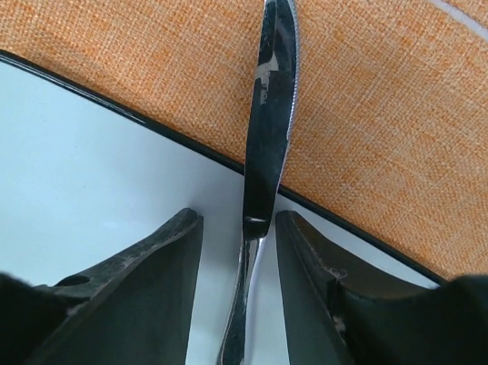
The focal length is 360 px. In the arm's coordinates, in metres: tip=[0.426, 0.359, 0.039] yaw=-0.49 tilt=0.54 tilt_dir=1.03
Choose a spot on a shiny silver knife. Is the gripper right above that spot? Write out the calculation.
Shiny silver knife: pixel (277, 69)
Spot straight below the gripper: (237, 213)
Error right in the image: about 0.014 m
Error up in the image: about 0.059 m
Image right, in the arm's axes = (cos(yaw), sin(yaw)) = (cos(-0.49), sin(-0.49)) = (0.882, -0.471)
Image up, in the arm's axes = (-sin(yaw), cos(yaw)) = (0.471, 0.882)
Move = error right * image right + error up * image up = 0.014 * (0.882, -0.471) + 0.059 * (0.471, 0.882) = (0.040, 0.045) m
Target = tip + move = (0.426, 0.359) + (0.040, 0.045) = (0.466, 0.404) m
Length of the move = sqrt(0.040^2 + 0.045^2) = 0.060 m
Lined up (within 0.02 m)? 0.060 >= 0.02, so no
